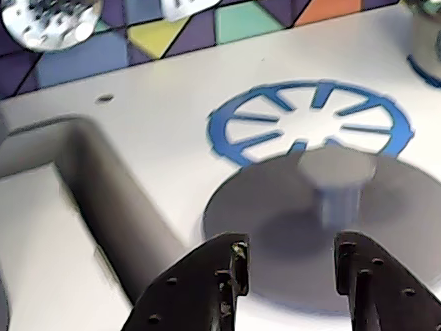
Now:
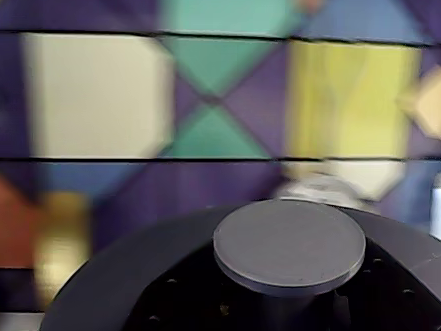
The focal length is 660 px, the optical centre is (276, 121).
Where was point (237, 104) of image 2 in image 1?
out of view
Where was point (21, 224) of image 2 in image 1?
out of view
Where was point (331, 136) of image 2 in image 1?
out of view
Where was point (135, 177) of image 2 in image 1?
out of view
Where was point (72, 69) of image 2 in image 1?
out of view
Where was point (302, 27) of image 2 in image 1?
out of view
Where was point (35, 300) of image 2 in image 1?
out of view
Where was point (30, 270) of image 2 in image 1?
out of view
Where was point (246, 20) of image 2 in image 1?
out of view
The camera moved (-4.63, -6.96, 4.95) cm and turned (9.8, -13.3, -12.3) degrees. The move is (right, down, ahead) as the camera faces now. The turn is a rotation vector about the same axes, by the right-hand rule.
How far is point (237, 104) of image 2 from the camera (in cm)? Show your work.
In image 1: out of view, so can't triangulate
Depth by eye ≈ 29.6 cm
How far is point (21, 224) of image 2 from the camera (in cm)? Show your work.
In image 1: out of view, so can't triangulate
Depth by eye ≈ 29.1 cm
